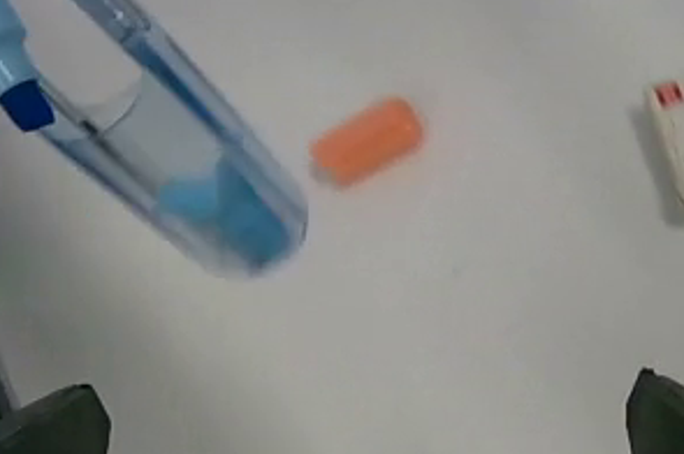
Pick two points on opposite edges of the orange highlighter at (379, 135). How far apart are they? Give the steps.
Physical size ≈ 4.7 cm
Edge pixels: (316, 170), (416, 115)
Size in the image = √((416 − 316)² + (170 − 115)²) = 114 px
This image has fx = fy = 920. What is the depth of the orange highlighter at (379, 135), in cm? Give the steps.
Distance = focal length × physical size ÷ size in the image = 920 × 4.7 ÷ 114 = 37.9 cm
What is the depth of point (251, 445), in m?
0.358
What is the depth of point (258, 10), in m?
0.448
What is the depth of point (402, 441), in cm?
33.6
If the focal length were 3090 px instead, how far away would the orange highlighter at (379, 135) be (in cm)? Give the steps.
Distance = focal length × physical size ÷ size in the image = 3090 × 4.7 ÷ 114 = 127.4 cm
